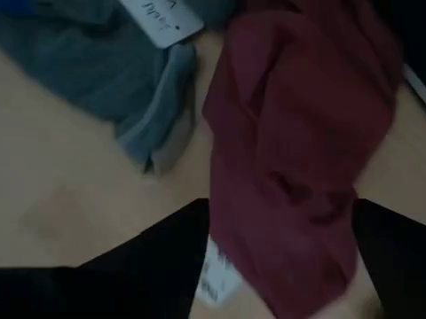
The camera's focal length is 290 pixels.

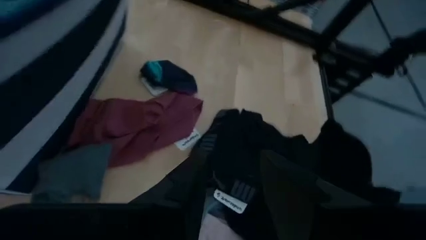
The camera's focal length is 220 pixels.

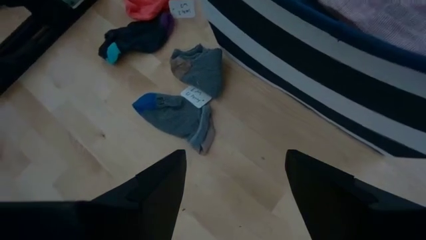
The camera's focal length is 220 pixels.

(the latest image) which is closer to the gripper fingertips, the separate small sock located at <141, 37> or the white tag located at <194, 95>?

white tag

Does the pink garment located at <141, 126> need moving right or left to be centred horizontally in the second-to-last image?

right

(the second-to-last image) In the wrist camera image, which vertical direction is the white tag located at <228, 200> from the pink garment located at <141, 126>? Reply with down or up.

down

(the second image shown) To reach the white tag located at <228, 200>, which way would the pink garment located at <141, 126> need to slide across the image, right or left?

right

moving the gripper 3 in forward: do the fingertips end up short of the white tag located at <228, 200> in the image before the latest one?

yes

